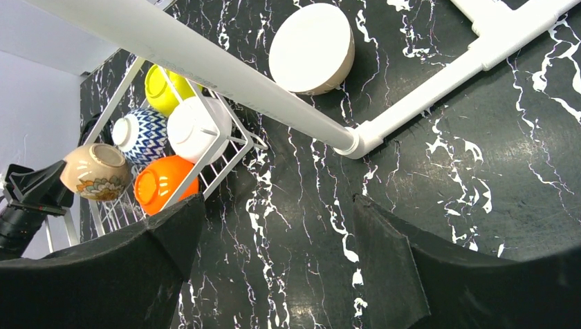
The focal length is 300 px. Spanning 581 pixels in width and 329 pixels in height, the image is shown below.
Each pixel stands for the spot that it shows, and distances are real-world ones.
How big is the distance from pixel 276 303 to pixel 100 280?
0.396 m

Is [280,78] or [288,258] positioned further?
[288,258]

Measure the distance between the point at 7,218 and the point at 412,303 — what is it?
2.151 feet

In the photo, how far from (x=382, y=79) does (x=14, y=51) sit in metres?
0.933

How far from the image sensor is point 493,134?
0.311 metres

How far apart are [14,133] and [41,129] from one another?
57 millimetres

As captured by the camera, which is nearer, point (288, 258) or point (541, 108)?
point (541, 108)

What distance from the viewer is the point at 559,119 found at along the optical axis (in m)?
0.284

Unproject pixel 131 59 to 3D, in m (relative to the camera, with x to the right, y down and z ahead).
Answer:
(-0.392, -0.261, 0.739)

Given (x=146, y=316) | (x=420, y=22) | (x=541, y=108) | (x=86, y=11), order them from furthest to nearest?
(x=420, y=22) > (x=541, y=108) > (x=86, y=11) > (x=146, y=316)

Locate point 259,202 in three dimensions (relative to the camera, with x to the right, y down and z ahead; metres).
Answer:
(-0.049, 0.059, 0.466)

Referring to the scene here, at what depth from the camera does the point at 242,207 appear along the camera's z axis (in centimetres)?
48.3

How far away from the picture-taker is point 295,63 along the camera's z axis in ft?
1.285

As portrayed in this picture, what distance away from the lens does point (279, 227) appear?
440mm

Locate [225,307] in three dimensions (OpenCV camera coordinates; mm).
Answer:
(-103, 229, 474)

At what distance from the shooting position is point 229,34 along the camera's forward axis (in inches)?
21.89

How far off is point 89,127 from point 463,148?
0.862m

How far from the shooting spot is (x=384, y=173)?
0.368 meters

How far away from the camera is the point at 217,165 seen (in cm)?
51.3

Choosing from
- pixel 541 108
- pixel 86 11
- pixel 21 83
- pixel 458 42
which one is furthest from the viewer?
pixel 21 83

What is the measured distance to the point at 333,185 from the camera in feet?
1.323

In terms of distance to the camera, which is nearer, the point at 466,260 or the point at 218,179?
the point at 466,260

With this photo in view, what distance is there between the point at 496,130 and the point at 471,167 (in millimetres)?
45
